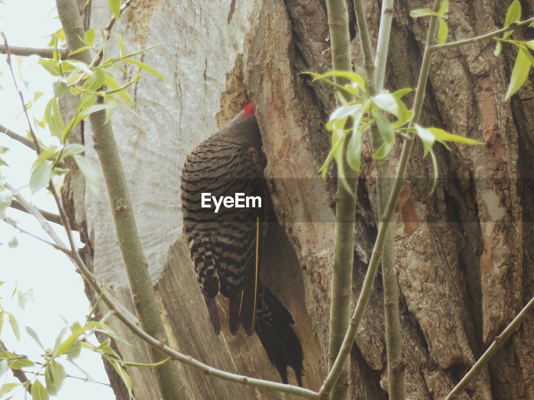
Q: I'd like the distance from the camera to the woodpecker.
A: 68.7 centimetres
